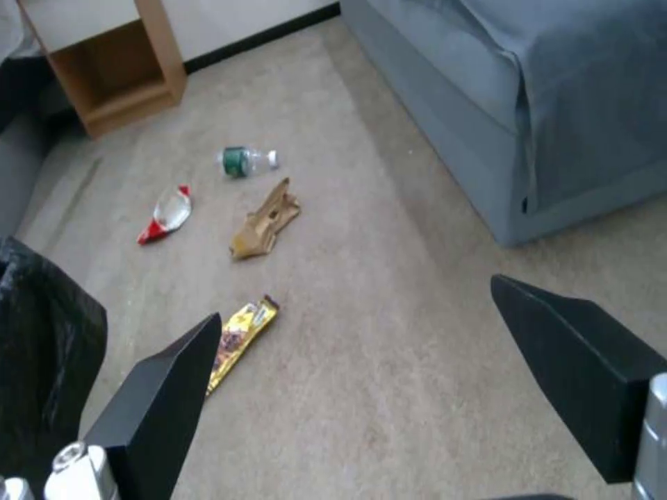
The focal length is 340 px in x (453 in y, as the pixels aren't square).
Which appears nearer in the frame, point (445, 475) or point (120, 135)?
point (445, 475)

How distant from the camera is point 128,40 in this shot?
4.951 ft

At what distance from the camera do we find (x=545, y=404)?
434mm

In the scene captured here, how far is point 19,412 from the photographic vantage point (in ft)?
1.184

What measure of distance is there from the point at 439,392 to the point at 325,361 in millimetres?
175

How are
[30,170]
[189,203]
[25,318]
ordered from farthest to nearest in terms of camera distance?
1. [30,170]
2. [189,203]
3. [25,318]

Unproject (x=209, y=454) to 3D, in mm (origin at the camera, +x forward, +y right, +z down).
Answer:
(493, -180, 226)

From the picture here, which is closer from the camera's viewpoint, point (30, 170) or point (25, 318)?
point (25, 318)

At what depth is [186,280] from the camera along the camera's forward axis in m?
0.741

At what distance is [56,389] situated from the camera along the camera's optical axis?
1.315 feet

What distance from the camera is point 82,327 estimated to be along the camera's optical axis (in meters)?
0.445

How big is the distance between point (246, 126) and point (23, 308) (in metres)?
0.856

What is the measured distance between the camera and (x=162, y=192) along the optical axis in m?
1.012

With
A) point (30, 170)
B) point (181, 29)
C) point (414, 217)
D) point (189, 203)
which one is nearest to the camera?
point (414, 217)

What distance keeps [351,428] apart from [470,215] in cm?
38.7

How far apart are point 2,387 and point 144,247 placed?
539 millimetres

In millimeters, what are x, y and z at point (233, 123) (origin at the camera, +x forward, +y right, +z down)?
(1197, -351, -324)

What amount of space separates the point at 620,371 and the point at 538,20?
41.5 centimetres

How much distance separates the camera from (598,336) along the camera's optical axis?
0.086m

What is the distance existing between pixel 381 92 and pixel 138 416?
3.583ft

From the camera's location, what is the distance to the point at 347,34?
1.503m

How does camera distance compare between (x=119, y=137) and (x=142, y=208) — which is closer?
(x=142, y=208)

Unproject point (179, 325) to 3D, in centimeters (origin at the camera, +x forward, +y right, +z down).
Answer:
(66.5, -30.1, 11.6)
